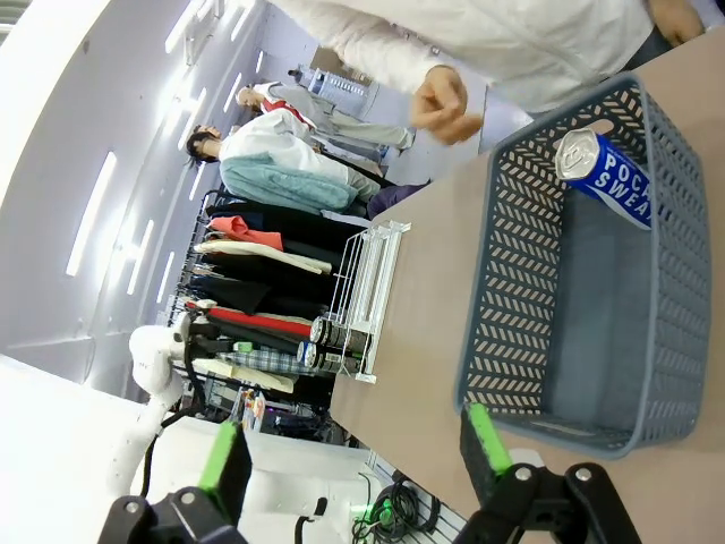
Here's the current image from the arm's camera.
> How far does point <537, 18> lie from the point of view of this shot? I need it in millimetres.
454 mm
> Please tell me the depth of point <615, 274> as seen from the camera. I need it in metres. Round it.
0.40 m
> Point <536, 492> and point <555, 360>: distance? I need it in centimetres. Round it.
41 cm
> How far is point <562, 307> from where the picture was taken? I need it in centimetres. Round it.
47 cm
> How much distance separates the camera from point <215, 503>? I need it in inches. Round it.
4 in
